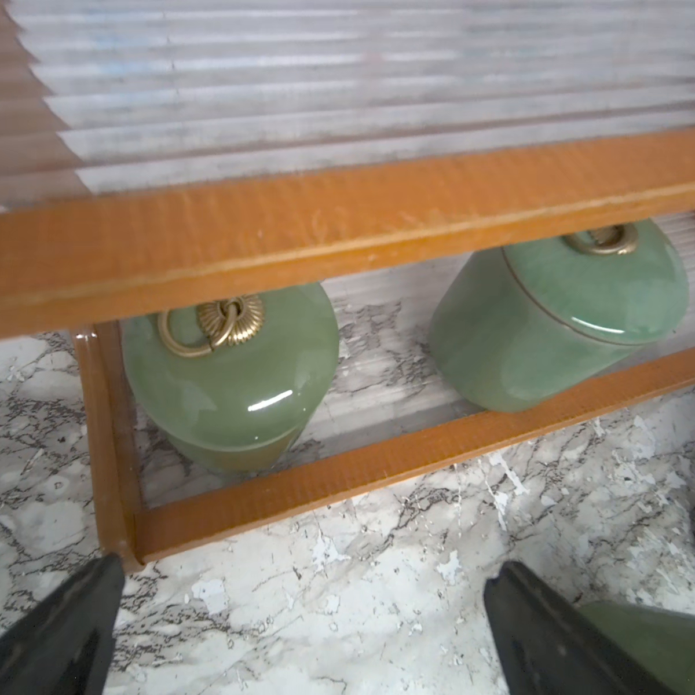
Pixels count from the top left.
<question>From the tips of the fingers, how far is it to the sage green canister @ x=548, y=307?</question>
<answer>Approximately 12.8cm.</answer>
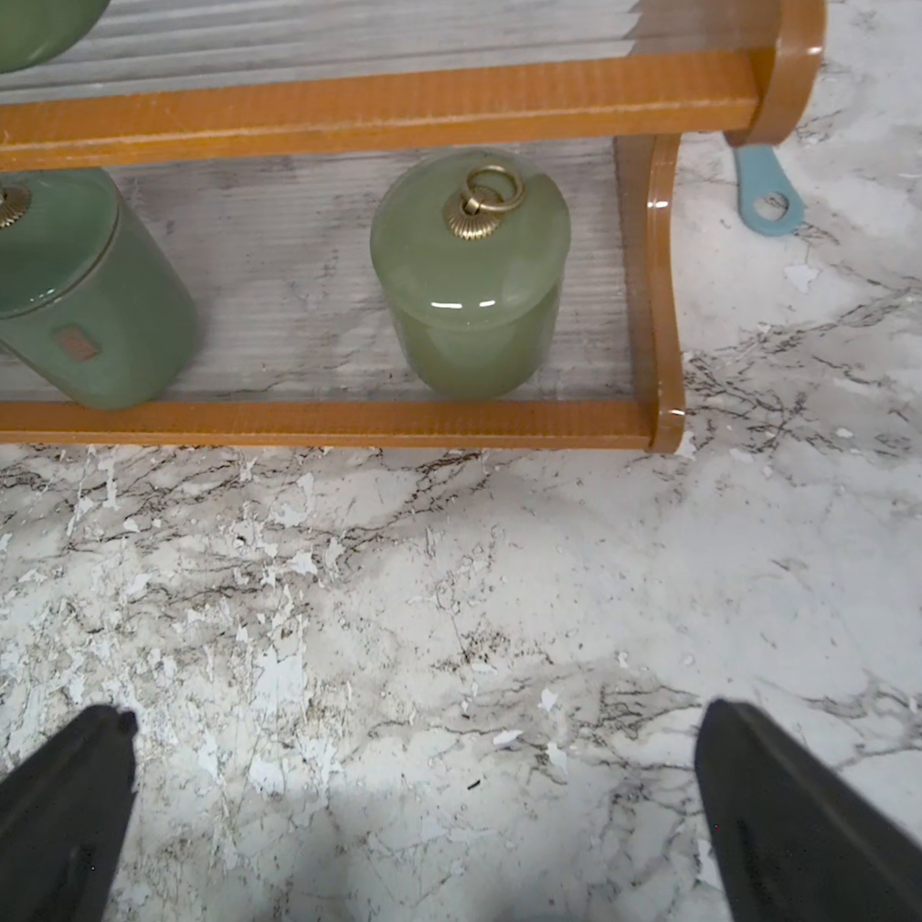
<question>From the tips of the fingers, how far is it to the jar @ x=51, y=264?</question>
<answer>Approximately 21.8cm.</answer>
